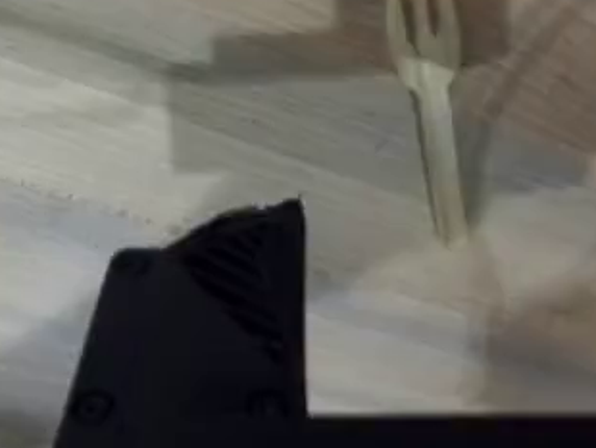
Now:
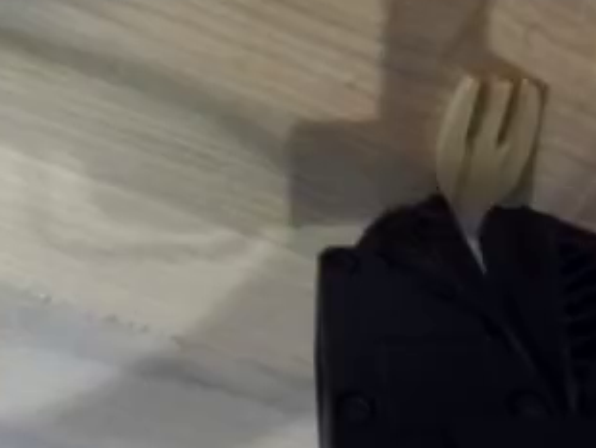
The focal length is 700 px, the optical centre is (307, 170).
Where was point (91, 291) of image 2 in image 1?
[104, 189]
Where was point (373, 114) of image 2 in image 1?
[316, 26]
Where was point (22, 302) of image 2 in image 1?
[49, 202]
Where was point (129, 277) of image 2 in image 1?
[135, 176]
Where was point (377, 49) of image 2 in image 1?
out of view
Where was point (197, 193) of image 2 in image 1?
[185, 100]
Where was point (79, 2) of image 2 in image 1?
out of view
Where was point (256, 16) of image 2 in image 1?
out of view
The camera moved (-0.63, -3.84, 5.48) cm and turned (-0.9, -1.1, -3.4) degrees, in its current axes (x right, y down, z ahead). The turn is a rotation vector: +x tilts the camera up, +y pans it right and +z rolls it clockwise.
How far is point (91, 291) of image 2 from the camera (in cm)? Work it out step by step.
Match in image 1: (104, 189)
Lens distortion: small
Corrected for the turn = (104, 189) rotated by (0.9, 1.1, 3.4) degrees = (118, 166)
Parallax in y = 166 - 291 = -125 px
Pixels from centre = 166 - 170 = -4 px
Depth = (focal length * move down - pixels from centre * move ahead) / parallax = (700 * (-3.84) - (-4) * 5.48) / (-125) = (-2688 - (-21.92)) / (-125) = -2666.08 / (-125) = 21.3 cm
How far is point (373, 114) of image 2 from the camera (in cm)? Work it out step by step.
Match in image 1: (316, 26)
Lens distortion: small
Corrected for the turn = (316, 26) rotated by (0.9, 1.1, 3.4) degrees = (338, 16)
Parallax in y = 16 - 114 = -98 px
Pixels from centre = 16 - 170 = -154 px
Depth = (focal length * move down - pixels from centre * move ahead) / parallax = (700 * (-3.84) - (-154) * 5.48) / (-98) = (-2688 - (-843.92)) / (-98) = -1844.08 / (-98) = 18.8 cm
